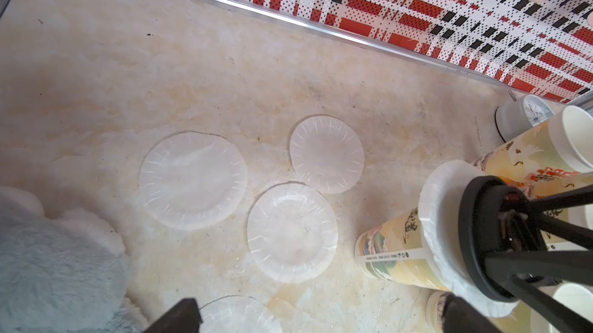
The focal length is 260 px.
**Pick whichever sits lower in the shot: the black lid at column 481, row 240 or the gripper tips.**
the gripper tips

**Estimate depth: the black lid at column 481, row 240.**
approximately 0.186 m

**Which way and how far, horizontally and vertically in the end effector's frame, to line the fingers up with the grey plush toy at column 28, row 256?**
0.193 m left; 0.039 m down

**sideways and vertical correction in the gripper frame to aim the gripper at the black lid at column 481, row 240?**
0.116 m right; 0.041 m down

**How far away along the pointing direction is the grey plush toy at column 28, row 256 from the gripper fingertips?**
approximately 0.065 m

